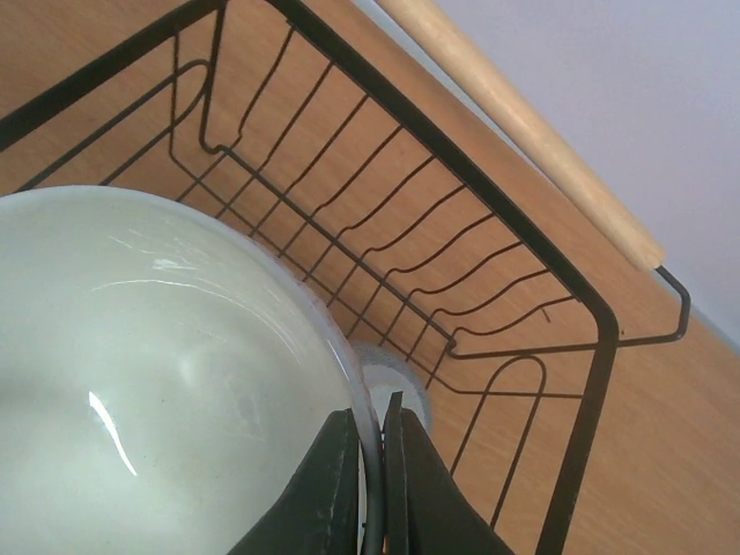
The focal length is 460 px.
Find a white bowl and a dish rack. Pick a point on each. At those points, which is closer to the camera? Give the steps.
White bowl: pixel (174, 372), depth ≈ 13.5 cm
Dish rack: pixel (273, 130), depth ≈ 38.8 cm
Compare the depths: 13.5 < 38.8
Closer: white bowl
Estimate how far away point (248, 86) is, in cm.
38.7
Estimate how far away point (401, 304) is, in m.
0.404
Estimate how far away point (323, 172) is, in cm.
40.0
